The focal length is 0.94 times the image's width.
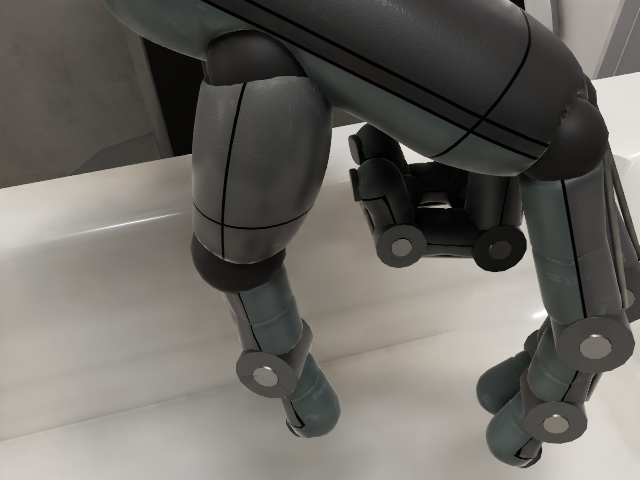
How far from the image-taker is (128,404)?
0.306 meters

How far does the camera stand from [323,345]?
32.2cm

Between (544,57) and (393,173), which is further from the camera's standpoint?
(393,173)

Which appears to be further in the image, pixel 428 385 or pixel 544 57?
pixel 428 385

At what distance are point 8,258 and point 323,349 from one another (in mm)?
157

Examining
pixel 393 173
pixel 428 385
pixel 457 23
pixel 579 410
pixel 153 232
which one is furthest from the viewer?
pixel 428 385

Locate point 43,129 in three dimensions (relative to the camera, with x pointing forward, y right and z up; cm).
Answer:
(140.2, -64.0, 25.6)

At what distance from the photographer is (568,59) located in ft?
0.447

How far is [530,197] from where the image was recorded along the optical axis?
5.52 inches

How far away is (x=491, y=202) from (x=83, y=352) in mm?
212

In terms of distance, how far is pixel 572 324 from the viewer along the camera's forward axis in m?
0.152

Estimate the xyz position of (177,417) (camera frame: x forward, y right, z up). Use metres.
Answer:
(0.303, -0.071, -0.089)

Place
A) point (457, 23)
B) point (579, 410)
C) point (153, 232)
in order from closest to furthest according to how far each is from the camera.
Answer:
point (457, 23) → point (579, 410) → point (153, 232)

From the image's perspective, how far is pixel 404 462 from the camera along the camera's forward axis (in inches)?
11.30

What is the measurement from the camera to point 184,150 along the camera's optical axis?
3.501 feet

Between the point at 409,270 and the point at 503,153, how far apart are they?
0.195m

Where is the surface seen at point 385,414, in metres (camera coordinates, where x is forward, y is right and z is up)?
(0.303, 0.033, -0.087)

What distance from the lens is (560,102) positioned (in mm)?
126

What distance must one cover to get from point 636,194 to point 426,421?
15.1 cm

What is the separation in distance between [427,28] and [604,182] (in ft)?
0.185

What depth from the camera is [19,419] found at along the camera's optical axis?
0.298m

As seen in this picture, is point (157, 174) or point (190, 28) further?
point (157, 174)

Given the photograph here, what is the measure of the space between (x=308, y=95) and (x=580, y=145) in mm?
59
